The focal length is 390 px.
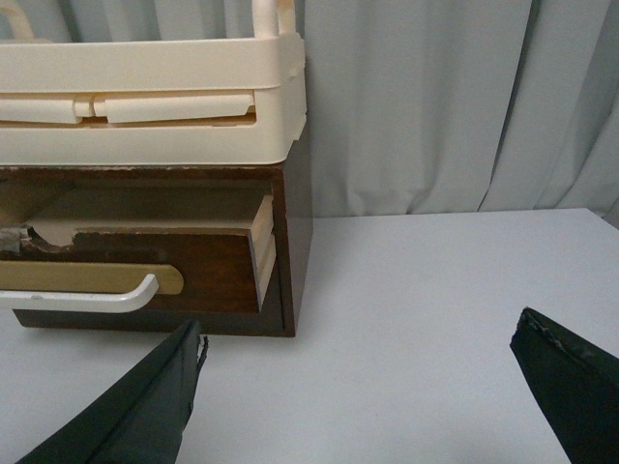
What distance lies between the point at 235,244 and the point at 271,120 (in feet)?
0.39

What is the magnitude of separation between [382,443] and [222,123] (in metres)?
0.33

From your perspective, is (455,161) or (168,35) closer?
(168,35)

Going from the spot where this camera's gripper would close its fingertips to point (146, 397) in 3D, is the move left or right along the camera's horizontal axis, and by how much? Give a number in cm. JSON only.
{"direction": "left", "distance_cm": 3.9}

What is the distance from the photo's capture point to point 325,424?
1.216ft

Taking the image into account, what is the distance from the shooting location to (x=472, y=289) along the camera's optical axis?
21.36 inches

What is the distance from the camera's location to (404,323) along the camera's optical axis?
1.599ft

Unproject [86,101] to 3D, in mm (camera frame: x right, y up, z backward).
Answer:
(-201, 121, -343)

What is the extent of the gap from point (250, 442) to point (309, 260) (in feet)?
0.99

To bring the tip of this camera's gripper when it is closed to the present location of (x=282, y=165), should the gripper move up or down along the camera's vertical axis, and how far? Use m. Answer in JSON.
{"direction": "up", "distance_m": 0.090}

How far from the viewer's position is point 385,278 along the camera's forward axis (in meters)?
0.57

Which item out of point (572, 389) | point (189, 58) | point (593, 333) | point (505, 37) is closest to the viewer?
point (572, 389)

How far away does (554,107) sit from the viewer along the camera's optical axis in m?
0.61

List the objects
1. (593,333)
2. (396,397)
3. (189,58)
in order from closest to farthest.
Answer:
(189,58), (396,397), (593,333)

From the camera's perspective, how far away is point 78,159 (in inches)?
14.43

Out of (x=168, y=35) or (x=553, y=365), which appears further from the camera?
(x=168, y=35)

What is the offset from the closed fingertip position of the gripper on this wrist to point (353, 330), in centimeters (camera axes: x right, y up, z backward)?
(4.6, -9.4, -37.8)

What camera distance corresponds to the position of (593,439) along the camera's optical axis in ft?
0.25

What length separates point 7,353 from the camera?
0.46 metres

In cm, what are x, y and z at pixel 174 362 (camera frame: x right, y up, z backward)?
(-2.9, -2.7, -8.3)

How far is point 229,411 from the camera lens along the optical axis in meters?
0.39

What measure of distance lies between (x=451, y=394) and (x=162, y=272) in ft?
1.02

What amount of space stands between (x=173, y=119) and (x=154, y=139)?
0.088 feet

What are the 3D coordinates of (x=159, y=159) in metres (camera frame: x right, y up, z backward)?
(-0.143, 0.073, -0.364)

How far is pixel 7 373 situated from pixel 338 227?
0.51m

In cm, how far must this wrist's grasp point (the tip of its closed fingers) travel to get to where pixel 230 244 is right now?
22.4

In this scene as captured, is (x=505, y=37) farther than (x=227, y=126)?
Yes
